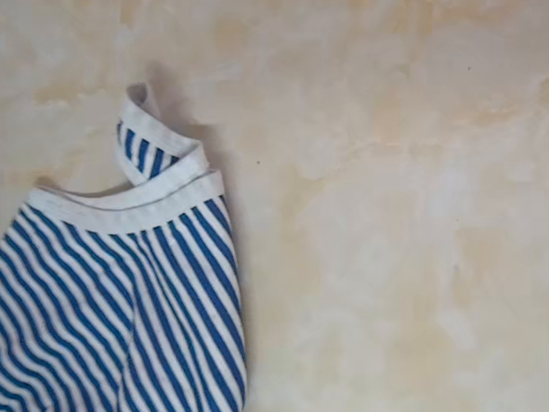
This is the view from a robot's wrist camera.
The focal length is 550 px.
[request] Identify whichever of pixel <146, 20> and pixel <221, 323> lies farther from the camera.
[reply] Pixel <146, 20>
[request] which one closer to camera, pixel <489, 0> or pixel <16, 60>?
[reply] Pixel <489, 0>
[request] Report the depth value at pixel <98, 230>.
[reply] 35.6 cm
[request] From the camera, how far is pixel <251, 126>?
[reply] 34.1 cm
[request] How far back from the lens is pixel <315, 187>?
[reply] 32.0 cm
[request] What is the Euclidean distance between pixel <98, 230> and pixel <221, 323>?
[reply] 10.4 cm
